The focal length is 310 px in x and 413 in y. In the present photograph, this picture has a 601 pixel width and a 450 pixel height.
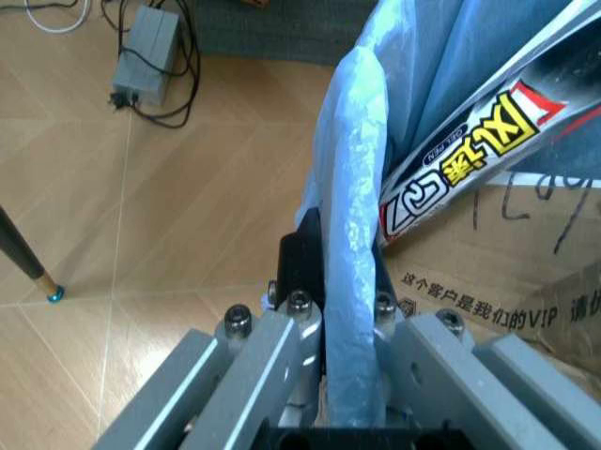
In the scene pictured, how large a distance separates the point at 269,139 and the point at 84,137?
0.530 m

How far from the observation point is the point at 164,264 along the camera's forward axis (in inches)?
30.88

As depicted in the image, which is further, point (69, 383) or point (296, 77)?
point (296, 77)

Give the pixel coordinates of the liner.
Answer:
[356, 282]

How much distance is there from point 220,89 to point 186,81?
108mm

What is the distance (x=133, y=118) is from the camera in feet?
2.958

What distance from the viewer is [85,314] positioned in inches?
28.26

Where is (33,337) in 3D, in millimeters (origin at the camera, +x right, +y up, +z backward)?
(-607, -187, -685)

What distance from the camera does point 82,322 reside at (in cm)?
71.0

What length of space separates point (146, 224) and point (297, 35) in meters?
0.651

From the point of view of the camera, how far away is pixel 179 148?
2.942ft

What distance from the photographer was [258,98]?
0.997m

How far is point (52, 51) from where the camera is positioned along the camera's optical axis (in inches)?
36.55

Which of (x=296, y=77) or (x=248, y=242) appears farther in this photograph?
(x=296, y=77)

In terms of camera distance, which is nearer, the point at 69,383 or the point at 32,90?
the point at 69,383

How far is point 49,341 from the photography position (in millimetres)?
687

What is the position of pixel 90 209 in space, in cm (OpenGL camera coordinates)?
(-55.5, 3.5, -79.8)

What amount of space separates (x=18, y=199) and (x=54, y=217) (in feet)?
0.330
